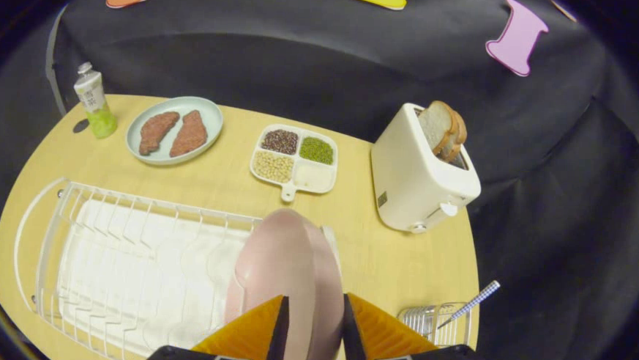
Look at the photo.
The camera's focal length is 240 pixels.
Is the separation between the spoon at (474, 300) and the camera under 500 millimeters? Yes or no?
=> yes
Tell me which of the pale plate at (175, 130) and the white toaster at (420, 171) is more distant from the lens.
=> the pale plate
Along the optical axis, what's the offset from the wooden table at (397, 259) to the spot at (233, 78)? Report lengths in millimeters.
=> around 112 millimeters
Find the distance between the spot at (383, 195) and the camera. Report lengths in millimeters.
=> around 436 millimeters
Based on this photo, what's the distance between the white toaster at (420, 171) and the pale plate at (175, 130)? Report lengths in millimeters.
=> around 496 millimeters
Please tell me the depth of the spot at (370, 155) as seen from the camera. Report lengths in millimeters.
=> around 573 millimeters
